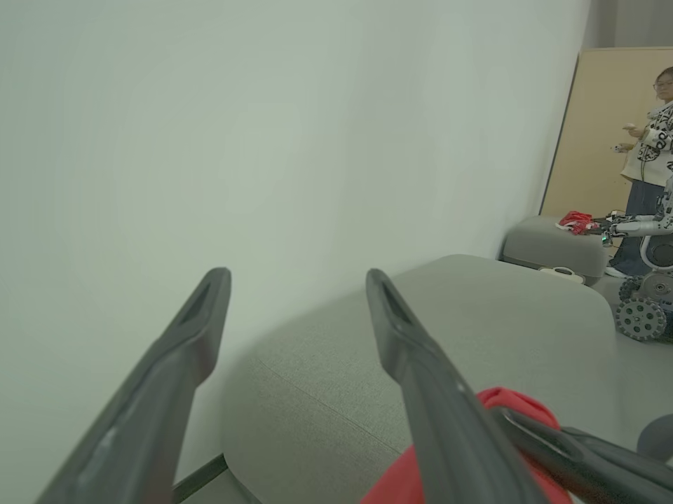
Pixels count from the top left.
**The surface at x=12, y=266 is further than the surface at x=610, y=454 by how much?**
188 mm

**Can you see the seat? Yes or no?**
yes

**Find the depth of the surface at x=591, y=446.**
138 mm

